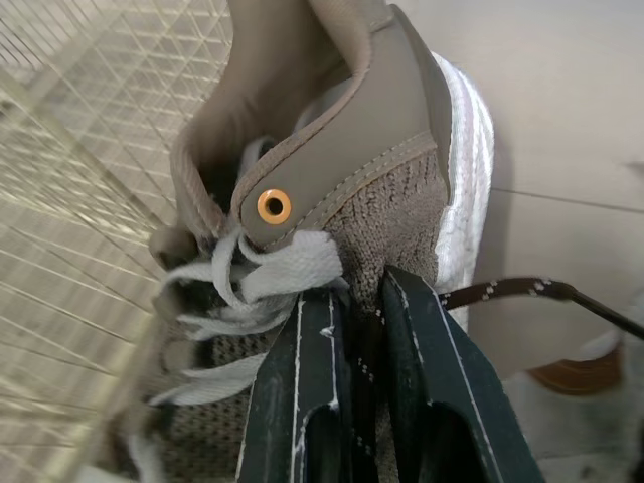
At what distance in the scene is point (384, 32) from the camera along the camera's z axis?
0.10 m

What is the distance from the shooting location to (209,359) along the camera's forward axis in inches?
3.61

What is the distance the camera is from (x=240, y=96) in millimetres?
114

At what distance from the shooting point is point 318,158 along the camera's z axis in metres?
0.09

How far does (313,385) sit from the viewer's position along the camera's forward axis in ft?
0.20

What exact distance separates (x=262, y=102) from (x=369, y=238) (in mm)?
58

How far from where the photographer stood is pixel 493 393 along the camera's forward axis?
6.1 centimetres

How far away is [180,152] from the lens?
0.10 m

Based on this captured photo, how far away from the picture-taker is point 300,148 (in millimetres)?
88

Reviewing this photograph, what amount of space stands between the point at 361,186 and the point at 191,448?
2.89 inches

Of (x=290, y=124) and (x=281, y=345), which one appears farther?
(x=290, y=124)

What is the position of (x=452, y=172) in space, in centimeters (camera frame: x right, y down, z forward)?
(4.5, -2.5, 13.5)

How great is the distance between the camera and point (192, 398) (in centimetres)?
9.3

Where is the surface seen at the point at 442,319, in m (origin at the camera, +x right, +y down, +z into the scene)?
(0.022, 0.014, 0.073)

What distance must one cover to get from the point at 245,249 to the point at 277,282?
11 mm

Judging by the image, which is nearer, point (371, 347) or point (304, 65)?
point (371, 347)

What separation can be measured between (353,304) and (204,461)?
0.171 ft

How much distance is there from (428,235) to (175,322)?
0.228 ft

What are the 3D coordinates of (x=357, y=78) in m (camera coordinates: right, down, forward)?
(0.009, -0.041, 0.097)

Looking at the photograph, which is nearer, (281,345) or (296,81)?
(281,345)

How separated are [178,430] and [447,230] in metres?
0.09
